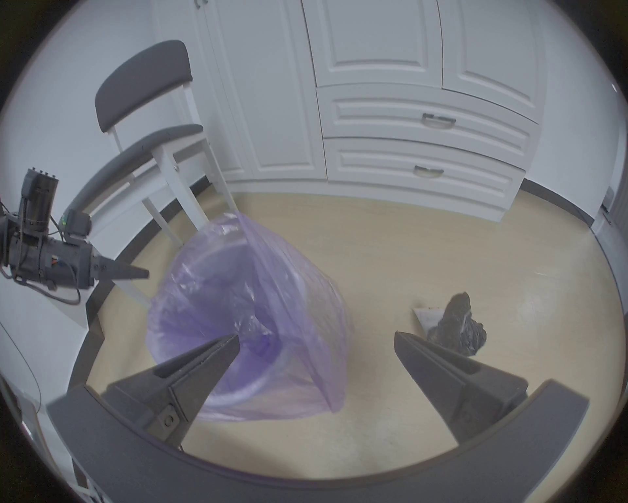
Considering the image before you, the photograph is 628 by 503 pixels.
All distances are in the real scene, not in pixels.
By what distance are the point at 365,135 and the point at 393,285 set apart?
50.3 cm

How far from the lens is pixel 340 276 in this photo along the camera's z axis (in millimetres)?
473

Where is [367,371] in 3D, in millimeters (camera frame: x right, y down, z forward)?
(112, 251, 303)

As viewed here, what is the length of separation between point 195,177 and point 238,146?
1.948ft

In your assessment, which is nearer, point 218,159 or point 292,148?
point 292,148

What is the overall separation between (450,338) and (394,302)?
184 mm

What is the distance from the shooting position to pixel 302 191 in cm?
81.0

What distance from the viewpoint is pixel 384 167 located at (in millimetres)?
574

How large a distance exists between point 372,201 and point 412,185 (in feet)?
0.594

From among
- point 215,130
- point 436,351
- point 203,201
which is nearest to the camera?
point 436,351

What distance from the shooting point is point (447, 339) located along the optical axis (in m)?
0.222

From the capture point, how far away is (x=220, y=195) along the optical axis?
980 mm

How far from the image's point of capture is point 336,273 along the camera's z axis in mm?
483

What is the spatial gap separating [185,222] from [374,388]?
1.137 meters

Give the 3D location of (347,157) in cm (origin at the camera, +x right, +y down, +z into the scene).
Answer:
(12.9, -36.5, 59.6)

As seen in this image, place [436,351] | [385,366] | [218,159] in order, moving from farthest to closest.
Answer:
[218,159] > [385,366] > [436,351]

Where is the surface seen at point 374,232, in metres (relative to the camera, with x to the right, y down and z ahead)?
(0.212, -0.069, 0.573)

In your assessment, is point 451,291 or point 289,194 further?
point 289,194

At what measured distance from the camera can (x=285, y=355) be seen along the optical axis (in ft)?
0.462

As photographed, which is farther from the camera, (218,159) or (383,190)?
(218,159)

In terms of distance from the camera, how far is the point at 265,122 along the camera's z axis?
57.9 centimetres

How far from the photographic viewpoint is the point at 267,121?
571 millimetres

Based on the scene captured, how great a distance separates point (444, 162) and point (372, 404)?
2.397 feet
